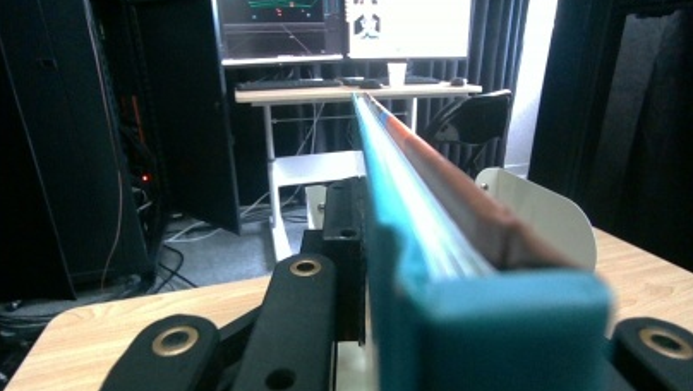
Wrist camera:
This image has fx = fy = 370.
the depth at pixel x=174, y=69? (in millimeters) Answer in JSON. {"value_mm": 1602}
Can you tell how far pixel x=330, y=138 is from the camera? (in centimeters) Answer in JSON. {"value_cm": 221.4}
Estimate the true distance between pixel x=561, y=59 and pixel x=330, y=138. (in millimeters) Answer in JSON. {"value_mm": 1237}
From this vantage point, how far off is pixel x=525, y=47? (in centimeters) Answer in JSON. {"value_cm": 233.5}
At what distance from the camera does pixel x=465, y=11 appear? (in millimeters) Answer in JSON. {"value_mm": 1850}
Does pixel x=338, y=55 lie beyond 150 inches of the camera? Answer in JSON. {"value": false}
